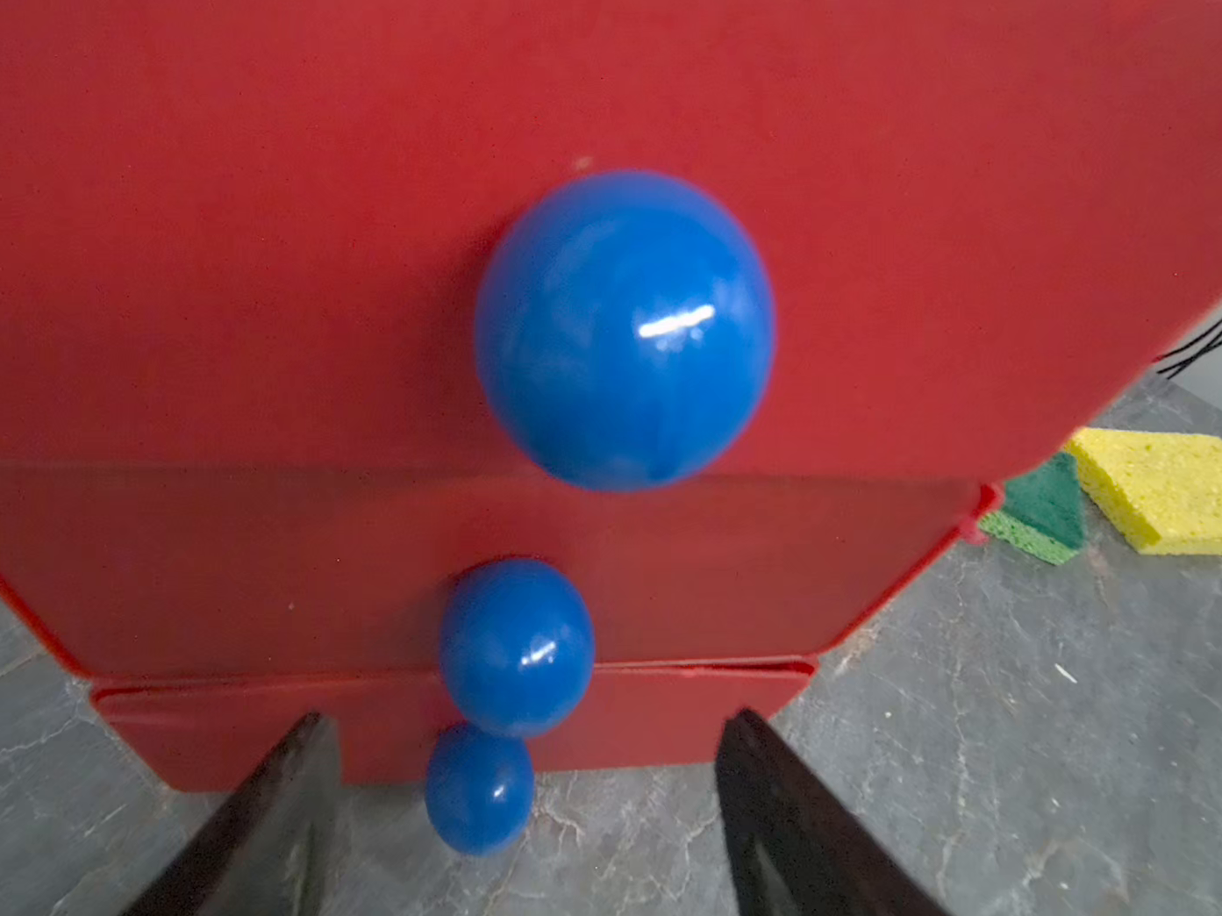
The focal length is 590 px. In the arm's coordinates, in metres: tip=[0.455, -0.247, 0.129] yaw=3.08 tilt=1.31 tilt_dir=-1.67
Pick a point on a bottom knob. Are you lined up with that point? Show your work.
Bottom knob: pixel (479, 785)
Spot straight below the gripper: (526, 734)
Gap right in the picture: about -0.002 m
Gap up in the picture: about 0.013 m (measured parallel to the ground, though from here the point appears below the landing spot)
Picture right, in the arm's axes = (cos(yaw), sin(yaw)) = (cos(3.08), sin(3.08)) = (-0.998, 0.062)
Picture up, in the arm's axes = (-sin(yaw), cos(yaw)) = (-0.062, -0.998)
Move = gap right * picture right + gap up * picture up = -0.002 * (-0.998, 0.062) + 0.013 * (-0.062, -0.998) = (0.001, -0.013) m
Goal = tip + move = (0.455, -0.247) + (0.001, -0.013) = (0.456, -0.260) m
Length of the move = sqrt(0.001^2 + (-0.013)^2) = 0.013 m
Lined up (within 0.02 m)? 0.013 < 0.02, so yes
